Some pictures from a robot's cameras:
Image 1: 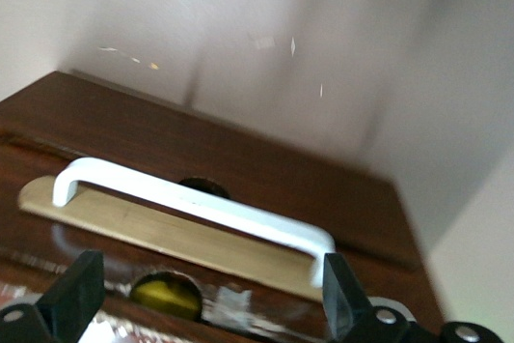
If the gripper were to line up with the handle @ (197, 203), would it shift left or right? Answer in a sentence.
To reach the handle @ (197, 203), the hand has to go left.
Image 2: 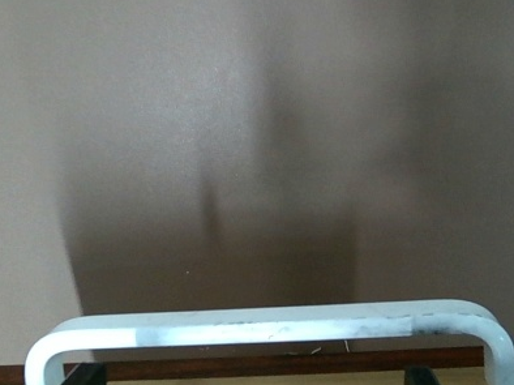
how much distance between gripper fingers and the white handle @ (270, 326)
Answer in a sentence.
The distance separating the white handle @ (270, 326) from the fingertips is 0.7 inches.
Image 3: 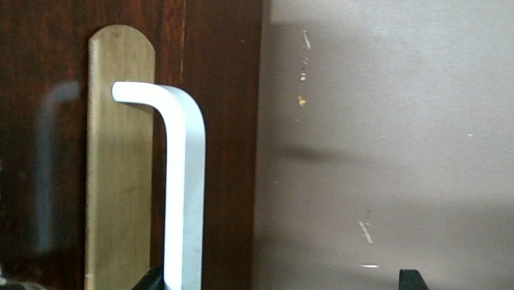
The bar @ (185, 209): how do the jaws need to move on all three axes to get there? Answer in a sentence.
The end effector reaches the bar @ (185, 209) with its fingertips after moving 1.3 inches left, 1.5 inches up and 1.1 inches back.
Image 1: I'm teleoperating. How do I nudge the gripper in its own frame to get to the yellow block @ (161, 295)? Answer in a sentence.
The gripper-frame move from the fingertips to the yellow block @ (161, 295) is 1.1 inches left, 1.0 inches down and 0.7 inches forward.
